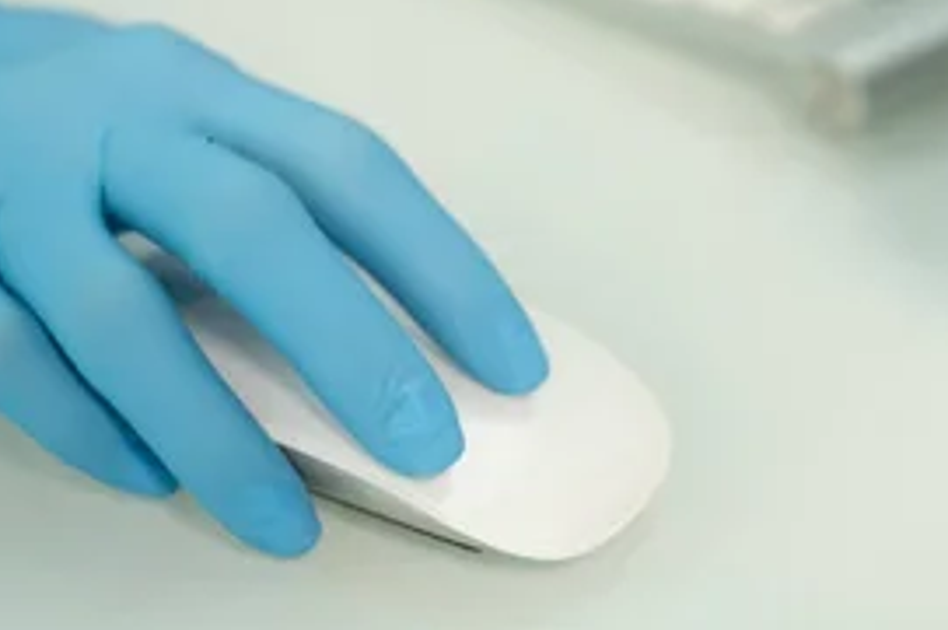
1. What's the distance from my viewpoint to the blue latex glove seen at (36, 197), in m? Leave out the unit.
0.722
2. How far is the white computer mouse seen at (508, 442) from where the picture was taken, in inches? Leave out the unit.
27.7
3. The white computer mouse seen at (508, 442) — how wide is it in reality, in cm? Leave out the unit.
4.9
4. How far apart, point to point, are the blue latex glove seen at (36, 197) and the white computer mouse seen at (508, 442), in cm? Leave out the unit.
11.1
